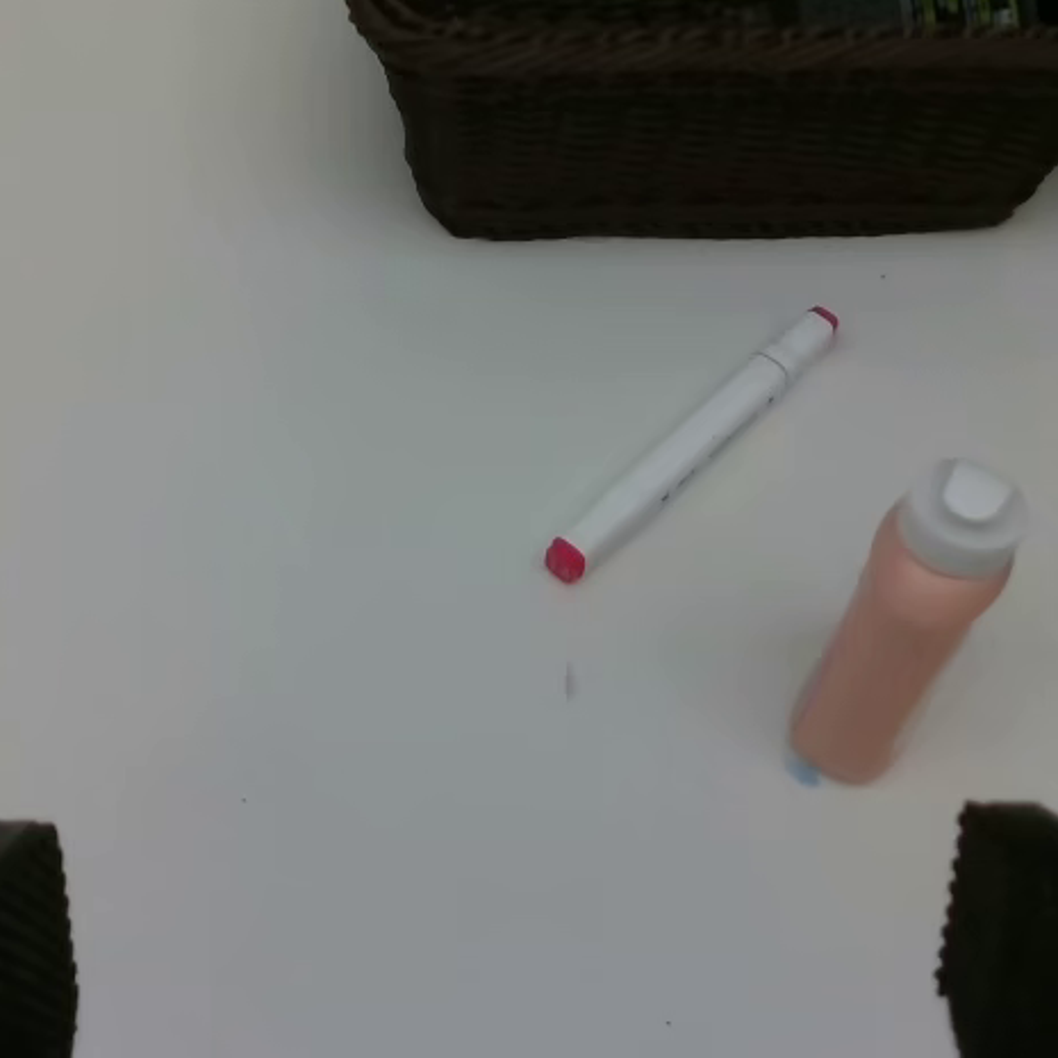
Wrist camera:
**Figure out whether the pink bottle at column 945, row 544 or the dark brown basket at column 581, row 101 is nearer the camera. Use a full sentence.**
In the depth comparison of the dark brown basket at column 581, row 101 and the pink bottle at column 945, row 544, the closer one is the pink bottle.

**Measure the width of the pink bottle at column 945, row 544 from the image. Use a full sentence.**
The breadth of the pink bottle at column 945, row 544 is about 2.8 centimetres.

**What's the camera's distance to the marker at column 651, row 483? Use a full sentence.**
Measured from the camera, the marker at column 651, row 483 is 45.3 centimetres away.

